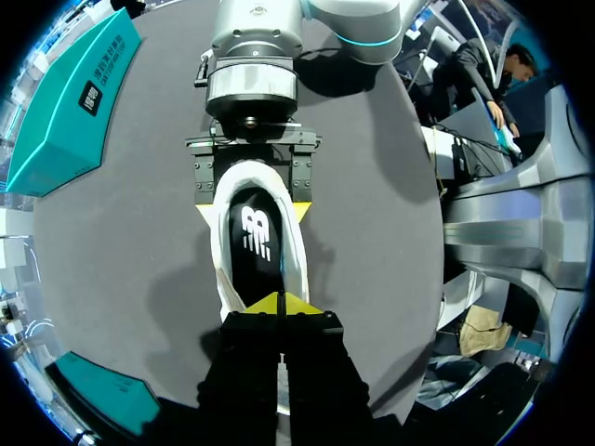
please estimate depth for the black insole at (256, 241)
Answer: The distance from the camera to the black insole at (256, 241) is 0.209 meters.
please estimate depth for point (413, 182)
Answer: The distance from the camera to point (413, 182) is 0.292 meters.
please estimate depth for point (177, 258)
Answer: The distance from the camera to point (177, 258) is 0.230 meters.
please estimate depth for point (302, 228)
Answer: The distance from the camera to point (302, 228) is 0.258 meters.
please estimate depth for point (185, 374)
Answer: The distance from the camera to point (185, 374) is 0.218 meters.
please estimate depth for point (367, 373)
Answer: The distance from the camera to point (367, 373) is 0.266 meters.
